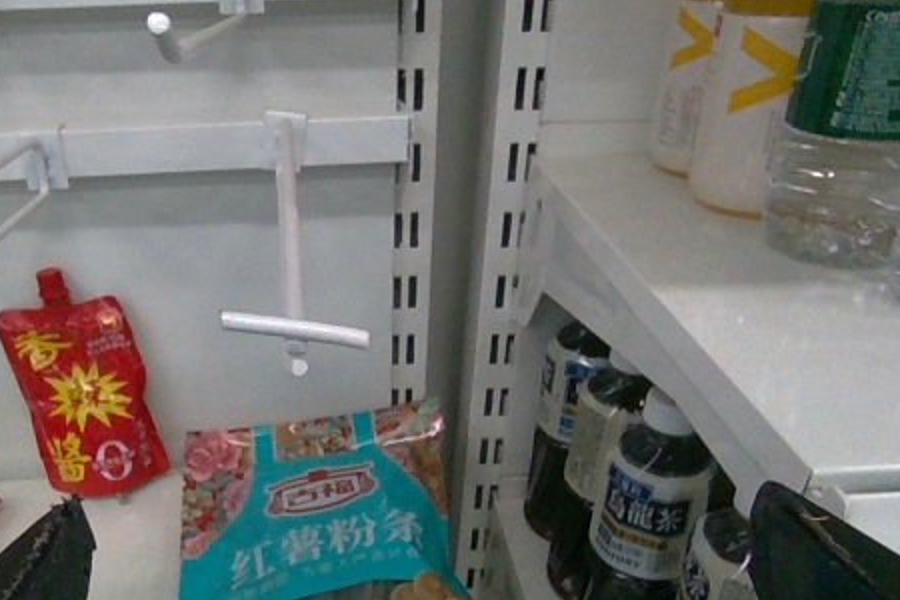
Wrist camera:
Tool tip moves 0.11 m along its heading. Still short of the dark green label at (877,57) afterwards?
yes
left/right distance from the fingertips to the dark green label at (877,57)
right 0.212 m
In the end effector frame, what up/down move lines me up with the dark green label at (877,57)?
up 0.010 m
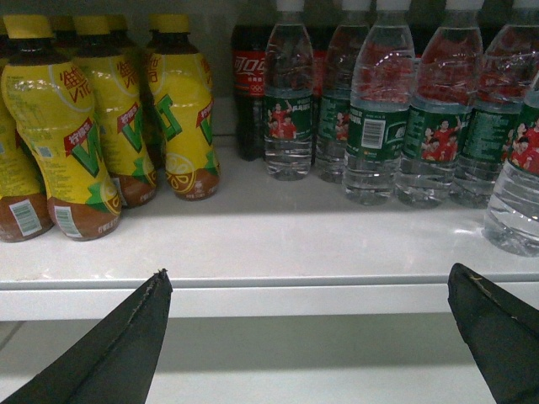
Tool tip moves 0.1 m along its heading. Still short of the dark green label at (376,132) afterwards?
yes
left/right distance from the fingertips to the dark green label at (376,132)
right 0.099 m
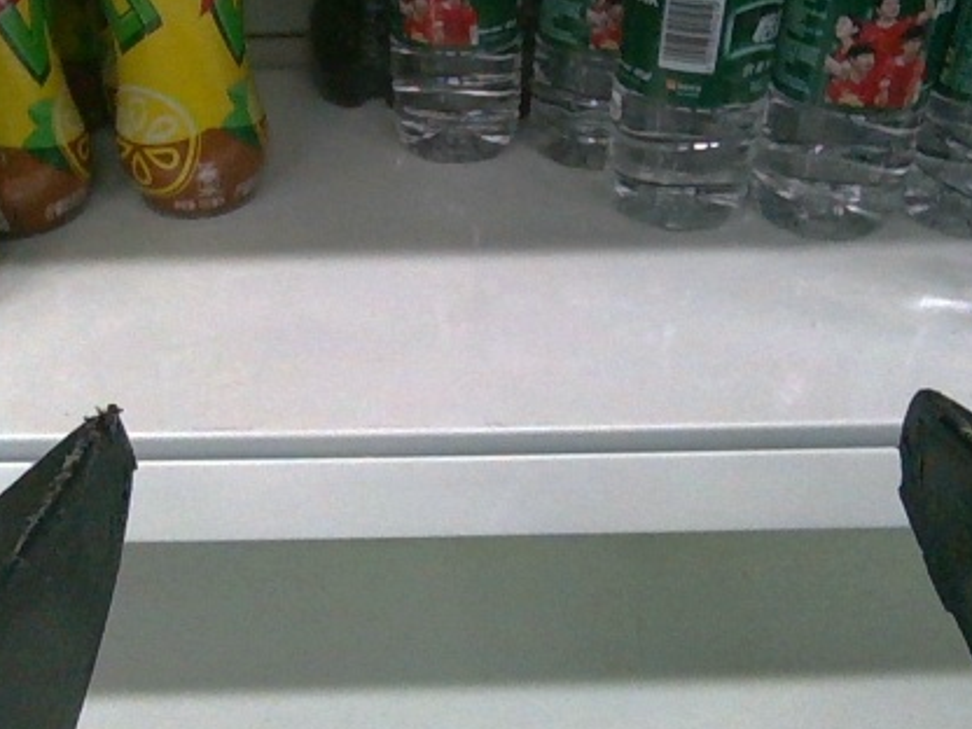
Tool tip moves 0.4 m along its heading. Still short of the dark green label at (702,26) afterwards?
no
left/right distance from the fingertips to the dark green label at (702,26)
right 0.099 m
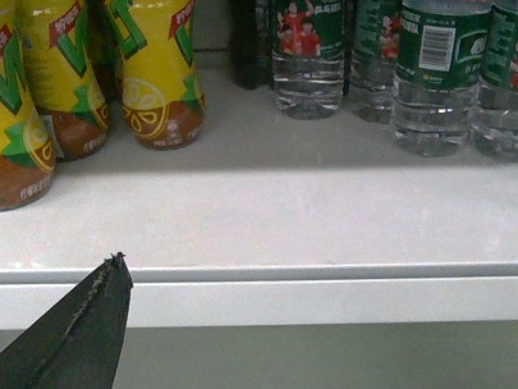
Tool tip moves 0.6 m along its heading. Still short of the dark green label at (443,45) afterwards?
no
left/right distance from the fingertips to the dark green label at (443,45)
right 0.099 m
